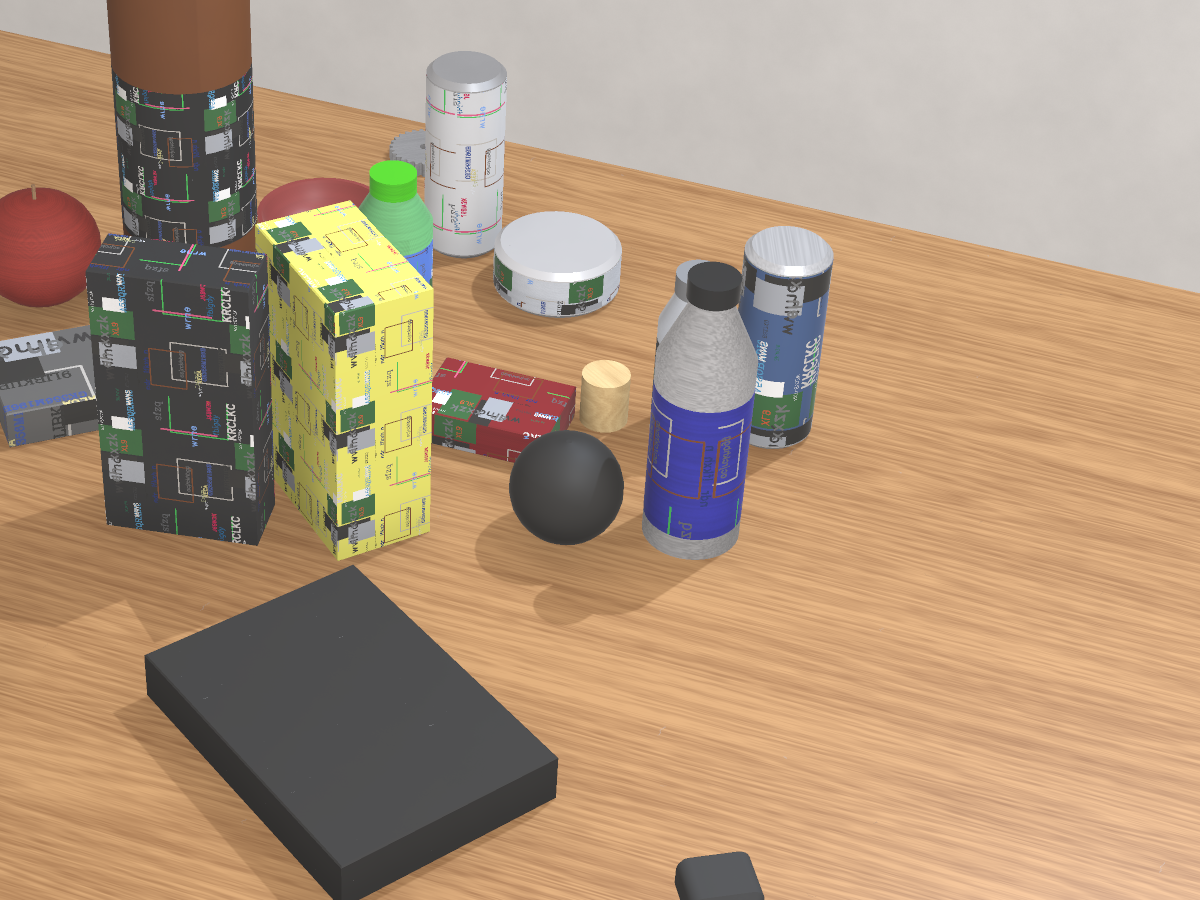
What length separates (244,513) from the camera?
1.414m

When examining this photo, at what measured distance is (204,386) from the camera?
1364 millimetres

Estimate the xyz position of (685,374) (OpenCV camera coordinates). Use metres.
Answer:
(0.047, -0.042, 1.367)

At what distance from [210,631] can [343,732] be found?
0.106 m

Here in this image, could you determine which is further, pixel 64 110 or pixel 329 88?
pixel 329 88

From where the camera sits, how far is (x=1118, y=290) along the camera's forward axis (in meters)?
1.697

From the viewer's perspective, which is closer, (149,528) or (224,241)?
(149,528)

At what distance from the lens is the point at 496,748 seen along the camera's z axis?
126.3 centimetres

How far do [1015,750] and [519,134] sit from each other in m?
0.838

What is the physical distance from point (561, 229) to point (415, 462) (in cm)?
30.1

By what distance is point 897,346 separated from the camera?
1.628 m

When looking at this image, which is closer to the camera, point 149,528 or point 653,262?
point 149,528

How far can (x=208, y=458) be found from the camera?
54.89 inches

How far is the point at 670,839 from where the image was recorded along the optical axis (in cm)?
126.0

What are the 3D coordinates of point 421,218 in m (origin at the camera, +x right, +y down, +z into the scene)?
(-0.112, -0.146, 1.558)

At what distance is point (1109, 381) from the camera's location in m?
1.609

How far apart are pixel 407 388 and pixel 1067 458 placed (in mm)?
432
